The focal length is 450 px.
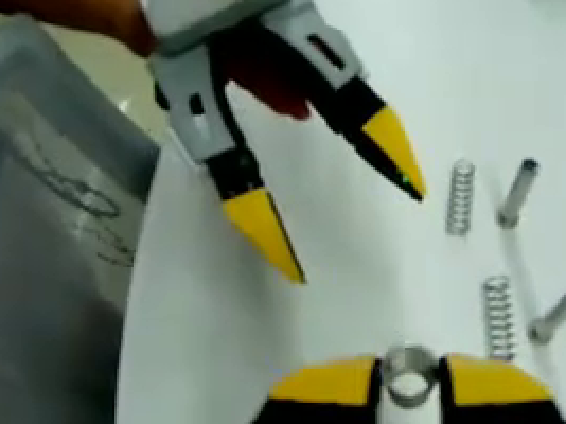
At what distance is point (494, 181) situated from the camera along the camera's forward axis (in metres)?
0.288

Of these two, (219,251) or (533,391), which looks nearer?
(533,391)

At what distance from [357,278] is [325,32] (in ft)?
0.477

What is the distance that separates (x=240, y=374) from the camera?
0.251 m

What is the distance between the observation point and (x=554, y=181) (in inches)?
10.95

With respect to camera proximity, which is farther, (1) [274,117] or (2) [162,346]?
(1) [274,117]

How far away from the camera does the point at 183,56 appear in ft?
0.689

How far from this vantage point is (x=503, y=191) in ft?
0.925

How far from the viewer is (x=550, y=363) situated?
21.5cm

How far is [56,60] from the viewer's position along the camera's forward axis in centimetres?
27.7

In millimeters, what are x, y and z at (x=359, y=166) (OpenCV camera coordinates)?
(55, -33, 316)

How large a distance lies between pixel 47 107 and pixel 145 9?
0.500 ft

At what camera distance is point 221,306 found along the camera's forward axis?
0.907 ft

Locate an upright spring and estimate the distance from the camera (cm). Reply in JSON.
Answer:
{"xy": [463, 198], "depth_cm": 27.5}

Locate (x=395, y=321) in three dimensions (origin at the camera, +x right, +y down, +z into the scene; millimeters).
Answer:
(63, 65, 252)

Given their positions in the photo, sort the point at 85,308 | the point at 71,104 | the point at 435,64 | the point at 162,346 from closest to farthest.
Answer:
the point at 162,346
the point at 71,104
the point at 85,308
the point at 435,64

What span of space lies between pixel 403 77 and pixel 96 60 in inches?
80.39

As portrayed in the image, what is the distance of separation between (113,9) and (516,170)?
299 mm
